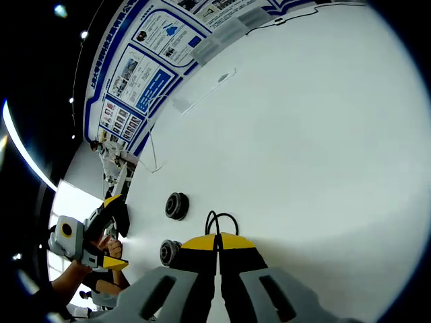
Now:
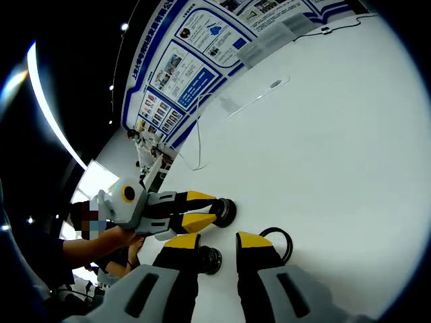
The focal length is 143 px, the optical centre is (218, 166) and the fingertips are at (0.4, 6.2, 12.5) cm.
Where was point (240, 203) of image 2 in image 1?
[194, 195]
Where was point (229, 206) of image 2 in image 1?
[181, 199]
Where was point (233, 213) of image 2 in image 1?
[185, 205]
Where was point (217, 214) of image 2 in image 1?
[171, 209]
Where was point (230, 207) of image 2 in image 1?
[182, 200]
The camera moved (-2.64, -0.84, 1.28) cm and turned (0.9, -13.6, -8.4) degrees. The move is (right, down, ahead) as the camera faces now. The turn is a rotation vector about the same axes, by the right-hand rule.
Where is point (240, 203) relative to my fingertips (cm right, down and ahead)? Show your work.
Match in image 1: (194, 195)
Lens distortion: too large to triangulate
Depth by eye ≈ 20.0 cm
Right of the camera ≈ 3.3 cm
Down from the camera ≈ 5.3 cm
From the fingertips = (right, down, depth) − fingertips = (3.3, 5.3, 20.0) − (0.4, 6.2, 12.5) = (2.9, -0.9, 7.5) cm
If I closed now, would that point be between the fingertips? no
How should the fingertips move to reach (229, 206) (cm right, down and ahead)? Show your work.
Match in image 1: (181, 199)
Lens distortion: too large to triangulate
Depth by eye ≈ 19.3 cm
Right of the camera ≈ 1.6 cm
Down from the camera ≈ 5.6 cm
From the fingertips = (right, down, depth) − fingertips = (1.6, 5.6, 19.3) − (0.4, 6.2, 12.5) = (1.2, -0.6, 6.8) cm
If I closed now, would that point be between the fingertips? no
